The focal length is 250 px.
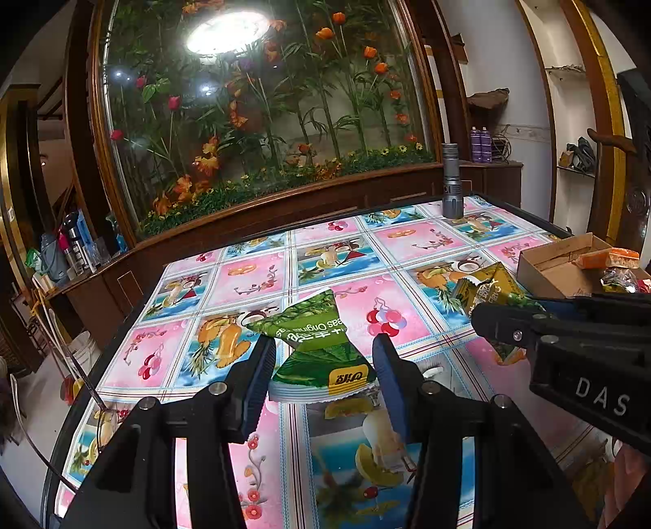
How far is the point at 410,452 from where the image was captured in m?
0.13

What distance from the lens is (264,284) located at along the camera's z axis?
0.37 metres

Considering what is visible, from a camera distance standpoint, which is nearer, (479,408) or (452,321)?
(479,408)

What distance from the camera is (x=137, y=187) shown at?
1013mm

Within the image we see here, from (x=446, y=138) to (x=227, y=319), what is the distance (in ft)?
5.29

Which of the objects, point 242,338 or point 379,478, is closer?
point 379,478

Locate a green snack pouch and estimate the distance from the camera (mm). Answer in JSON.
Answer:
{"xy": [315, 350], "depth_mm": 102}

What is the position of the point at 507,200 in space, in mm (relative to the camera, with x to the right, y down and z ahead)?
(1166, -473, 1234)

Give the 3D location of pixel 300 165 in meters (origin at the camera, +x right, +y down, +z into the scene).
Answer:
(-0.120, -0.549, 1.173)

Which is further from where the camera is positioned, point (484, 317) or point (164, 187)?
point (164, 187)

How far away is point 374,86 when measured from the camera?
1.06 m

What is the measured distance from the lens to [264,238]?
513 millimetres

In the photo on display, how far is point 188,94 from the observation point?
2.780 ft

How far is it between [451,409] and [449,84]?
1738 mm

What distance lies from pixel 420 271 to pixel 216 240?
1.07 metres

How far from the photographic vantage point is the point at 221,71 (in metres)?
0.83

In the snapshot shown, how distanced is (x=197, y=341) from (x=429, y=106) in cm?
150.4

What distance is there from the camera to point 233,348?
257 millimetres
